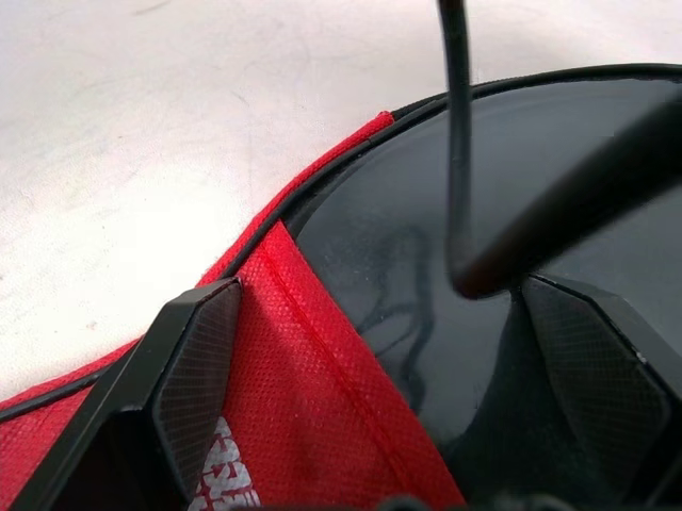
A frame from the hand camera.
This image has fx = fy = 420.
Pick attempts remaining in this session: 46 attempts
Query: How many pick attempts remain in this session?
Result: There are 46 attempts remaining in this session.
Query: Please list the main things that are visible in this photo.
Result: The photo shows red fabric with white printing, a glossy black surface with a curved rim, a thin black cord, a bent black rod-like object, two dark gripper fingers and a pale background surface.
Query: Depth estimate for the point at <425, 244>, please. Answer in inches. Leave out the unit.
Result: 4
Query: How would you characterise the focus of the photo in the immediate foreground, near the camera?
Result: Somewhat blurred in places.
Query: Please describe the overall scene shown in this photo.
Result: Two dark, ridged gripper fingers are positioned over a piece of red textured fabric and a glossy black surface with a curved edge. A thin black cord runs along the edge, and a bent black rod-like object extends in from above and the right. Everything is set against a pale, lightly marked surface.
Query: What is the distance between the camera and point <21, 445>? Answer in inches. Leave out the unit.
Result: 3
